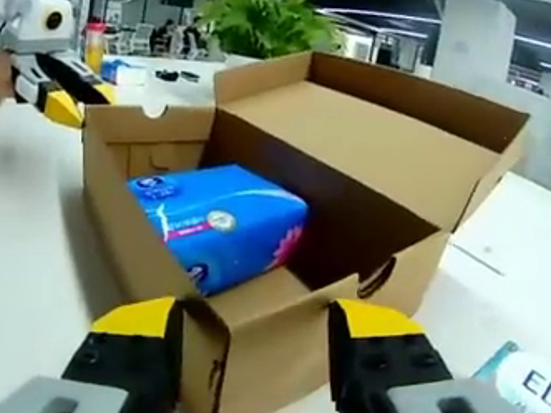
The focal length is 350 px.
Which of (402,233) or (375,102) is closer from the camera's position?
(402,233)

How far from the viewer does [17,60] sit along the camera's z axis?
26.9 centimetres

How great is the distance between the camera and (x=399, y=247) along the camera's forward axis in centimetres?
21.4

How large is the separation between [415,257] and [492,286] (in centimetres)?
22.7

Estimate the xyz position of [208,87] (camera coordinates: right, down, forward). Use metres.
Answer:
(-0.211, -0.376, 1.046)

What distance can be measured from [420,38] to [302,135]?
571.3cm

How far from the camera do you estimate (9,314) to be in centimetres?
16.8

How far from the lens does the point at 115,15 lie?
4473 mm

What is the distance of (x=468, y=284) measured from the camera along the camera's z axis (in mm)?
313

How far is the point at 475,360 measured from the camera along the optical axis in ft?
0.718

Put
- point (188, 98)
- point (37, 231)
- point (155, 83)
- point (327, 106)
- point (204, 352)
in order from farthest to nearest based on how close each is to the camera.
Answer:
point (155, 83) → point (188, 98) → point (327, 106) → point (37, 231) → point (204, 352)

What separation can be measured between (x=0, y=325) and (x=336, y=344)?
194 millimetres

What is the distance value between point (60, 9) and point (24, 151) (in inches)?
7.72

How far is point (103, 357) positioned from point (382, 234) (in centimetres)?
18.6

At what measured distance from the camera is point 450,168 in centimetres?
25.0

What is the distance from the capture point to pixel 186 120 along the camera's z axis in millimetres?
355

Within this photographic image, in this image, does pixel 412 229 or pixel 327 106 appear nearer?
pixel 412 229

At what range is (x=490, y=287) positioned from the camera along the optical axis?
0.312m

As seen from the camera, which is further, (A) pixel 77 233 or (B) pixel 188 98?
(B) pixel 188 98

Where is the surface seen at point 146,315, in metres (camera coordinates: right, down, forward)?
(-0.038, 0.035, 0.098)

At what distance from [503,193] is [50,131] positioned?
86.2 cm

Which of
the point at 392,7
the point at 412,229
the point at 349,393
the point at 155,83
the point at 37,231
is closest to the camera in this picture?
the point at 349,393

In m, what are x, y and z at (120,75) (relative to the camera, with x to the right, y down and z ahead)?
(-0.425, -0.350, 0.840)
